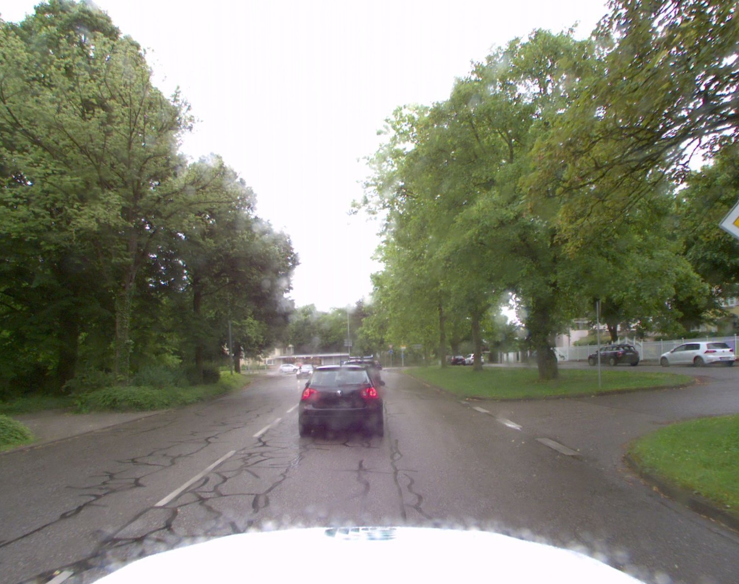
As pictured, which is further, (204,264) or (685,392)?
(204,264)

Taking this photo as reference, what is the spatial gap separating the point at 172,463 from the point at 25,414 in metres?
13.6

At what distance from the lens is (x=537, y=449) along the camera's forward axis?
7.33 metres

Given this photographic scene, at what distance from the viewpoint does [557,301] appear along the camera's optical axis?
23833 mm

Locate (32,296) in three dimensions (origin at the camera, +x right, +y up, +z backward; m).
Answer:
(-15.78, -0.22, -20.49)

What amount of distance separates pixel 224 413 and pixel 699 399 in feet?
43.7

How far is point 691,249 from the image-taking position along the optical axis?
30653mm

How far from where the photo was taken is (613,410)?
1091 centimetres

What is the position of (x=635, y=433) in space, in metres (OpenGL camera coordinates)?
(4.81, -2.56, -8.01)

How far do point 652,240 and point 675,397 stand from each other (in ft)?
27.1

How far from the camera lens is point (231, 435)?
9013 millimetres

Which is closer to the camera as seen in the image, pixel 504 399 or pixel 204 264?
pixel 504 399

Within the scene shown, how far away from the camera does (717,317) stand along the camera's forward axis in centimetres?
3575

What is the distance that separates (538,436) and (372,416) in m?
3.22

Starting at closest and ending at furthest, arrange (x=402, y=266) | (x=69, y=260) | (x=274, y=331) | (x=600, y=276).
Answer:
1. (x=600, y=276)
2. (x=69, y=260)
3. (x=402, y=266)
4. (x=274, y=331)

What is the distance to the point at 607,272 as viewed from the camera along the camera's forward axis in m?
15.5

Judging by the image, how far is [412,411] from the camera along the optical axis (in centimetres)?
1299

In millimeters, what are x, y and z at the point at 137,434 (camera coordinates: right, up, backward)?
(-5444, -3279, -9911)

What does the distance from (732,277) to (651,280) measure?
21261 mm

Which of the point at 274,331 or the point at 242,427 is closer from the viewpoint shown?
the point at 242,427

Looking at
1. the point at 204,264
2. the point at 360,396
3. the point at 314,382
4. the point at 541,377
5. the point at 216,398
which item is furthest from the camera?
the point at 204,264

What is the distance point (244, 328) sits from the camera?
45.3 m

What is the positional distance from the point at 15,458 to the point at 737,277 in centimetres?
3769
